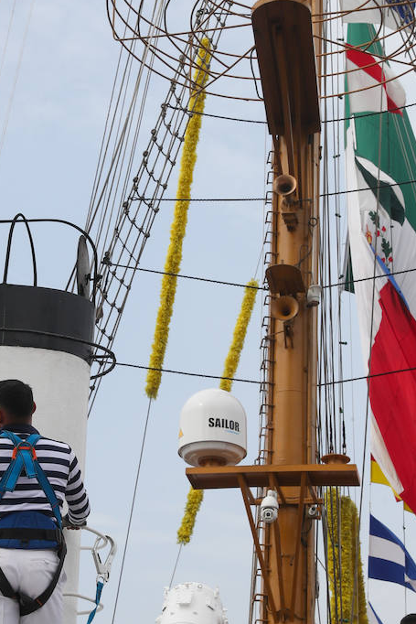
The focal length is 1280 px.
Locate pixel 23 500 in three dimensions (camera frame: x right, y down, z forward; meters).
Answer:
(-0.73, 0.74, 4.97)

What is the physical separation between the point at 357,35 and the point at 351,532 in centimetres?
858

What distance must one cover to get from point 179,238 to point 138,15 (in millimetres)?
5856

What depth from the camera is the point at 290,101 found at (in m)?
13.8

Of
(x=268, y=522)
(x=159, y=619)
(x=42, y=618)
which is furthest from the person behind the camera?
(x=268, y=522)

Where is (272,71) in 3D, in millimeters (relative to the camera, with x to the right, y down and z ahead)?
(649, -2454, 13302)

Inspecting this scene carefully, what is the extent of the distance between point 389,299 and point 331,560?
522 centimetres

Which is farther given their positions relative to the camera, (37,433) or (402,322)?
(402,322)

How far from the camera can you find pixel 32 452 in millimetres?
5029

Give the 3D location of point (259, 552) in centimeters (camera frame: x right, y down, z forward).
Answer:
(52, 244, 1293)

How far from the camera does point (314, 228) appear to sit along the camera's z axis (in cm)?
1459

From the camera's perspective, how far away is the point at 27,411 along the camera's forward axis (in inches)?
204

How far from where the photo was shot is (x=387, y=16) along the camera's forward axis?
17.5 meters

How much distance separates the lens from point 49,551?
16.4ft

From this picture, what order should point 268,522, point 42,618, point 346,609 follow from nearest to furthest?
1. point 42,618
2. point 268,522
3. point 346,609

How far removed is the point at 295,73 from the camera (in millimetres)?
13443

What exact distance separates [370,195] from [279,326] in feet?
10.7

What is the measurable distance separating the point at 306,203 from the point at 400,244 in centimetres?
259

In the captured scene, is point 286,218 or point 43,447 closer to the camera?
point 43,447

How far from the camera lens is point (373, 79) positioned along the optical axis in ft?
57.5

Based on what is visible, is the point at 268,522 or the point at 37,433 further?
the point at 268,522

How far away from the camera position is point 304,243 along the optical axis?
14.3 metres

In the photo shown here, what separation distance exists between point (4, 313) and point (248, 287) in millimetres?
8800
